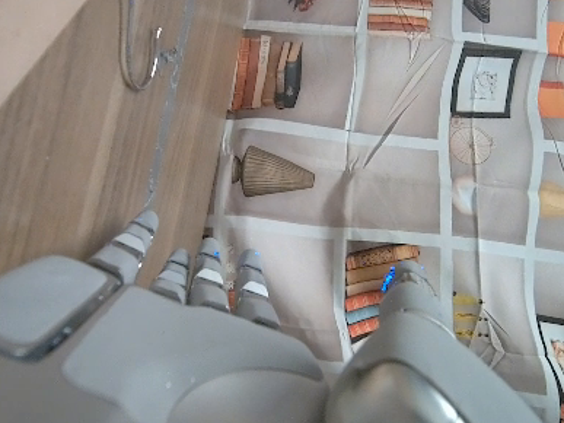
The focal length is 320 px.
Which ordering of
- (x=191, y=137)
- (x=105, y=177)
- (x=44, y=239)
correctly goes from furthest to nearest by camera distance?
(x=191, y=137)
(x=105, y=177)
(x=44, y=239)

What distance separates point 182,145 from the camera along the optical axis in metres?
0.30

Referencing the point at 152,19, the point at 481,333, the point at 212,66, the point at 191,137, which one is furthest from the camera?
the point at 481,333

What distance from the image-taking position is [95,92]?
0.482 feet

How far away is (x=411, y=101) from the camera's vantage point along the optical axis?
1.866ft

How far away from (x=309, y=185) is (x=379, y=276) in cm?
16.9

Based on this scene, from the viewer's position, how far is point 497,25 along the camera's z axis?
59.7 cm

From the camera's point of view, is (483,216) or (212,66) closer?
(212,66)

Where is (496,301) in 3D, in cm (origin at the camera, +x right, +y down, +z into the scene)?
(31.0, 12.4, 50.7)

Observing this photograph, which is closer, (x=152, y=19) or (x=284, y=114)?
(x=152, y=19)

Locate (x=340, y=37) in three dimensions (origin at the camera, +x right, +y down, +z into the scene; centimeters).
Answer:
(9.3, -26.6, 57.0)

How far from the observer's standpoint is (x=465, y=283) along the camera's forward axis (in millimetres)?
505

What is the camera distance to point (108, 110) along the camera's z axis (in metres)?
0.16

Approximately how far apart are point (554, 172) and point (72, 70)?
67.1 cm

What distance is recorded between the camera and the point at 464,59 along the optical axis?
583 millimetres

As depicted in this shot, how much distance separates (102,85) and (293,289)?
0.40 metres

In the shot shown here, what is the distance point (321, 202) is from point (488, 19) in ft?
1.30

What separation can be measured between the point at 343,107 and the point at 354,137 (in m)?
0.05

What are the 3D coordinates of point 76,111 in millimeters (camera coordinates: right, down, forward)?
(-90, -40, 134)

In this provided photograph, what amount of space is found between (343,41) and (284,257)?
0.34 m

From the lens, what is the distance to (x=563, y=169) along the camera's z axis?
1.861 ft

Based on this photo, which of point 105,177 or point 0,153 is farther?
point 105,177

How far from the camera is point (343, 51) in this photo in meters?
0.56
